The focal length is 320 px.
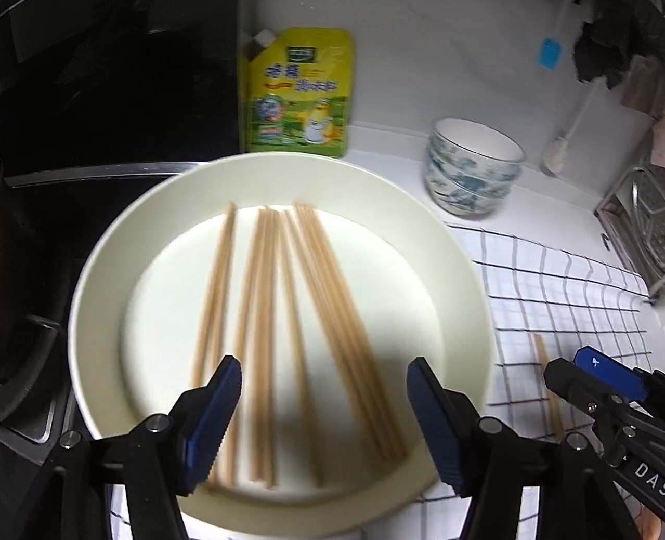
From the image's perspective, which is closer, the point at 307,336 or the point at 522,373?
the point at 307,336

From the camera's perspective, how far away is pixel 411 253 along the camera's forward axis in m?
0.284

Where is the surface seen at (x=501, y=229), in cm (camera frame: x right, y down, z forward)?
(22.9, -5.6, 38.7)

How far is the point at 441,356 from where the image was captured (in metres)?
0.240

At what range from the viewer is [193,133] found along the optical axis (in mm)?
327

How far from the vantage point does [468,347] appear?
0.700 feet

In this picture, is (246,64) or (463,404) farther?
(246,64)

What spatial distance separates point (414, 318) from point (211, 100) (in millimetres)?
305

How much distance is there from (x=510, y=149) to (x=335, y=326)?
0.308 m

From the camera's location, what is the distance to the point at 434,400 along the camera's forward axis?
8.6 centimetres

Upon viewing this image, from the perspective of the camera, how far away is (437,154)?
0.331 m

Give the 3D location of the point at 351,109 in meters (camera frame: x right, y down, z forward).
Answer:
(0.026, -0.217, 0.393)

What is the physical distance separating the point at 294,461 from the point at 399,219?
0.214 meters

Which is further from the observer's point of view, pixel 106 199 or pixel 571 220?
pixel 571 220

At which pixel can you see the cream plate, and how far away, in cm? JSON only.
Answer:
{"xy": [102, 265], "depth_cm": 18.9}

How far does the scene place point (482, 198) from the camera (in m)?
0.329

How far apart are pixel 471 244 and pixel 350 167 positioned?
0.537 feet

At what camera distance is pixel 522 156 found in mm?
306

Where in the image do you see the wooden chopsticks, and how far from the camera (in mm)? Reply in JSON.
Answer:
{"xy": [264, 327], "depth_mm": 233}
